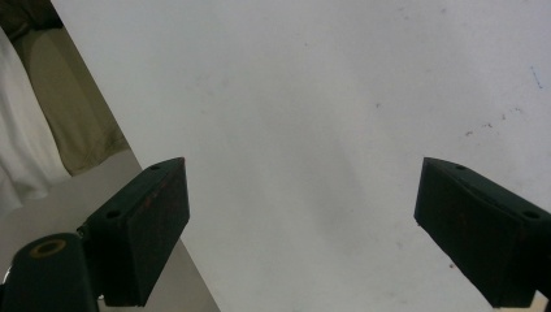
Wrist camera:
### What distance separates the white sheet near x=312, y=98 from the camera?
18 centimeters.

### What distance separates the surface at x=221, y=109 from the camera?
19 centimeters.

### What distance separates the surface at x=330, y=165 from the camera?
18 centimeters.

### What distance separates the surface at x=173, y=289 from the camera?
97 centimeters.

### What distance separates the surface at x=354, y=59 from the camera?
17 centimeters.

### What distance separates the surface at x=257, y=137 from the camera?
19 centimeters.

